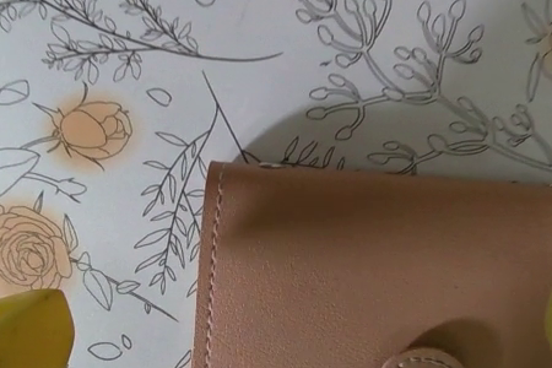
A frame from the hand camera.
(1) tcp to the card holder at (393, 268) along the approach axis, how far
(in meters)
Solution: About 0.014m, forward only.
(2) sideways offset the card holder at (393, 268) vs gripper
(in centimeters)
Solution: Looks like 1.9cm right.
